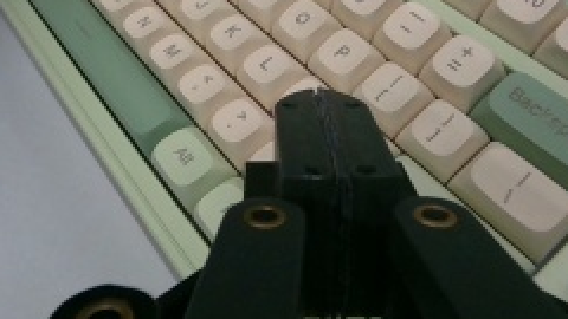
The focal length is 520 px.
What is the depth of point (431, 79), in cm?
14.4
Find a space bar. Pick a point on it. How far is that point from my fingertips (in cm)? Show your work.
Where the fingertips would meet: at (312, 128), depth ≈ 11.2 cm
Space bar: at (140, 105), depth ≈ 16.4 cm
Ahead = object depth − fingertip depth = 16.4 − 11.2 = 5.2 cm
Right of the fingertips ≈ -5.0 cm
Down from the fingertips ≈ -0.5 cm
Distance = √(ahead² + right² + down²) = √(5.2² + (-5.0)² + (-0.5)²) = 7.2 cm
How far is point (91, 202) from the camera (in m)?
0.180
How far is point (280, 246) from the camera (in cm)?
6.4
